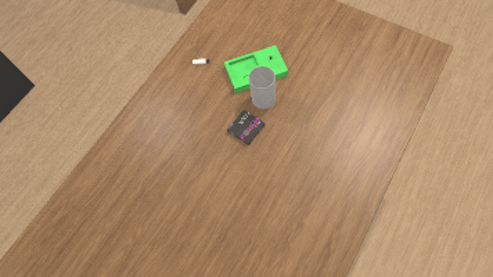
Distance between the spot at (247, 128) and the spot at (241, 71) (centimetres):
17.3 cm
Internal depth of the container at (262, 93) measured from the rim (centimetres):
10.2 cm
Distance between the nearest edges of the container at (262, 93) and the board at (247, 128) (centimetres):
3.2 cm
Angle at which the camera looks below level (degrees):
64°
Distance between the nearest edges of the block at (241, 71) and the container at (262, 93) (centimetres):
1.3 cm
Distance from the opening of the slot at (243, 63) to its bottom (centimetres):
1.2 cm
